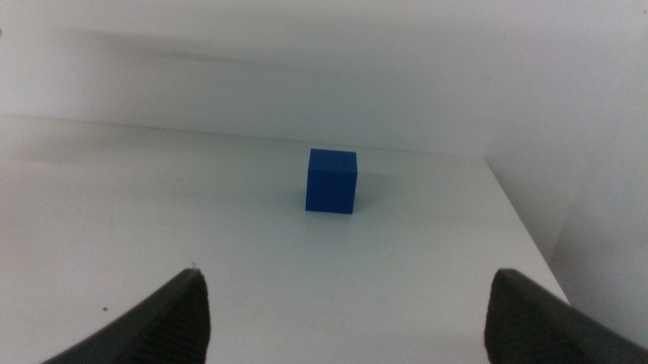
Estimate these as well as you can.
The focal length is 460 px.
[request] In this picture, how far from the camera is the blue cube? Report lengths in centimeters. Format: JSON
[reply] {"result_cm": 46.7}
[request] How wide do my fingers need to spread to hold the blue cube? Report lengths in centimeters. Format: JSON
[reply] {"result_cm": 5.0}
